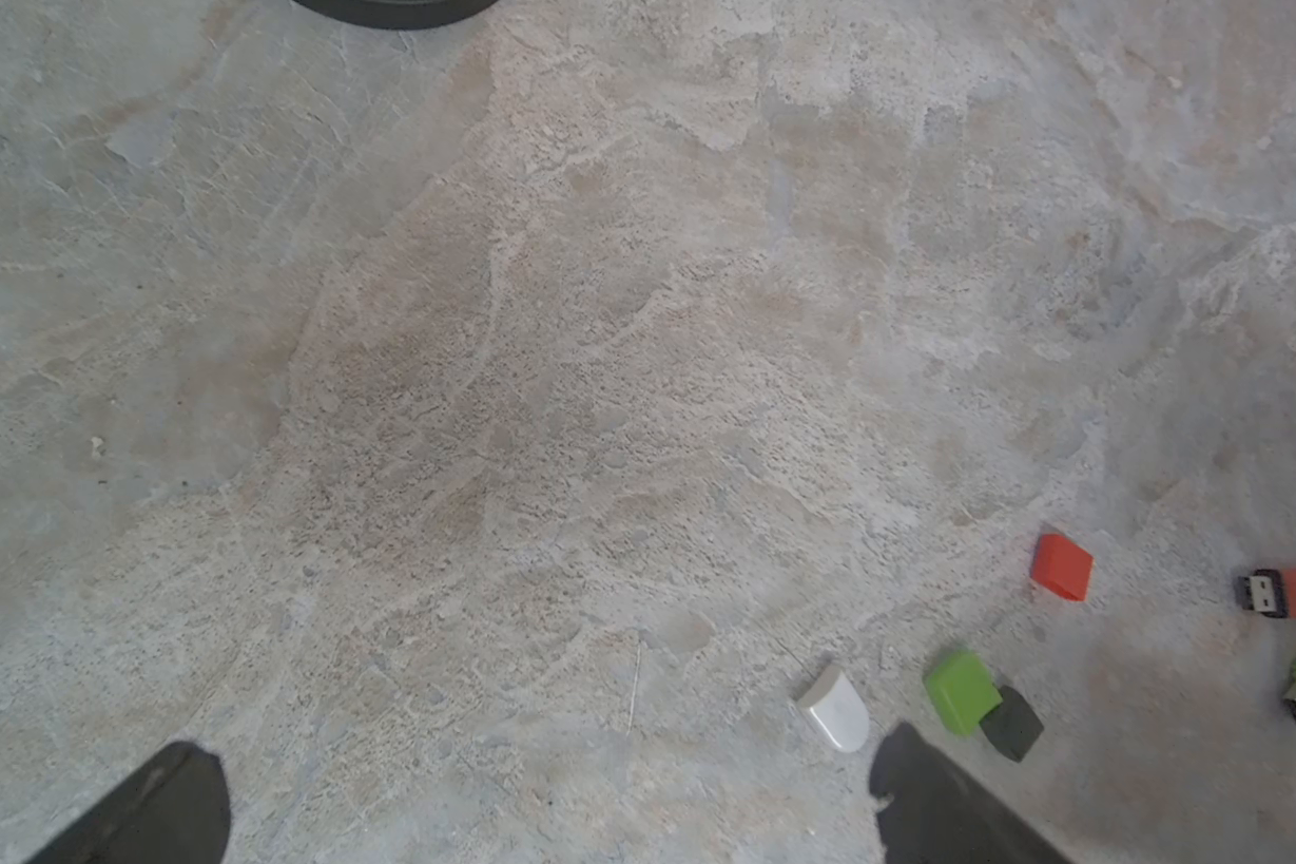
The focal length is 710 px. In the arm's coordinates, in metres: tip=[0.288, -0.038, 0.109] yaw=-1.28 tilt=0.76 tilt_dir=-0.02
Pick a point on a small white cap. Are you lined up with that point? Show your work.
Small white cap: at (831, 702)
Spot straight below the gripper: (452, 663)
Error right in the picture ~ 0.109 m
Error up in the picture ~ -0.014 m
Picture right, in the arm's axes = (cos(yaw), sin(yaw)) = (cos(-1.28), sin(-1.28)) = (0.287, -0.958)
Picture up, in the arm's axes = (-sin(yaw), cos(yaw)) = (0.958, 0.287)
Move = error right * picture right + error up * picture up = 0.109 * (0.287, -0.958) + (-0.014) * (0.958, 0.287) = (0.018, -0.108) m
Target = tip + move = (0.288, -0.038) + (0.018, -0.108) = (0.306, -0.146) m
Distance to move = sqrt(0.018**2 + (-0.108)**2) = 0.109 m
Lined up (within 0.02 m)? 0.109 >= 0.02, so no
